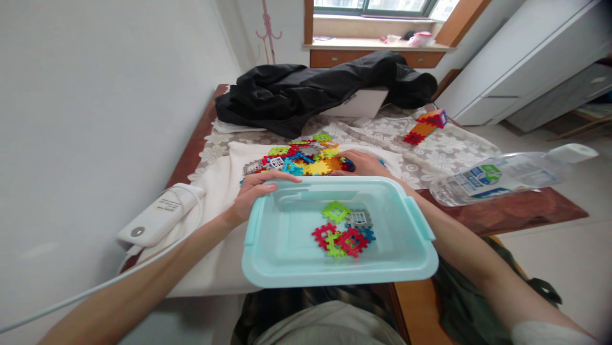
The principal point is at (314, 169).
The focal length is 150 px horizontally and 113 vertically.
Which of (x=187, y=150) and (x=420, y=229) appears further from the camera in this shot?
(x=187, y=150)

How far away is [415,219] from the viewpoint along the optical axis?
221mm

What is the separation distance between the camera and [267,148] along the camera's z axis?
43.3 centimetres

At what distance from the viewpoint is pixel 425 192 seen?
0.40 m

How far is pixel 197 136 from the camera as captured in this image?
49.6cm

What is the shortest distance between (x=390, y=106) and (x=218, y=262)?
2.824ft

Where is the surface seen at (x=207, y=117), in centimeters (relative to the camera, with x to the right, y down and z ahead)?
(-39.2, -25.4, 55.7)

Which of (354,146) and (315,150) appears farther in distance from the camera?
(354,146)

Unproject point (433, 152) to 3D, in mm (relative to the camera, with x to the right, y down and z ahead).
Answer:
(387, -74, 489)

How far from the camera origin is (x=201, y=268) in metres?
0.26

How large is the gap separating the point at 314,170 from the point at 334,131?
0.878 ft

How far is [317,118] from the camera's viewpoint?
56.4 cm

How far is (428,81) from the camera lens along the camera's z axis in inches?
20.04

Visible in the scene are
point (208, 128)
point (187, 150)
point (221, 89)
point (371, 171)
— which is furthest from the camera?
point (221, 89)

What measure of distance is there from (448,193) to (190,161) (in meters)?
0.67

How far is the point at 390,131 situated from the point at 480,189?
36.0cm

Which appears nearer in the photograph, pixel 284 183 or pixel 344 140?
pixel 284 183

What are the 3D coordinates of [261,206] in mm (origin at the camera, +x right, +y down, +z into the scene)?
(-79, 73, 226)

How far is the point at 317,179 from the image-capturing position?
0.26 m

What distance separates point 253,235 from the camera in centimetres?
19.7

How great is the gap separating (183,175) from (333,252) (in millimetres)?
429

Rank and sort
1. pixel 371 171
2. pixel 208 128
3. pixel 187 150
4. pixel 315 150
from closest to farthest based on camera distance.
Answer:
pixel 371 171 < pixel 315 150 < pixel 187 150 < pixel 208 128

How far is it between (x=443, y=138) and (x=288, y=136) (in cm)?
55.2
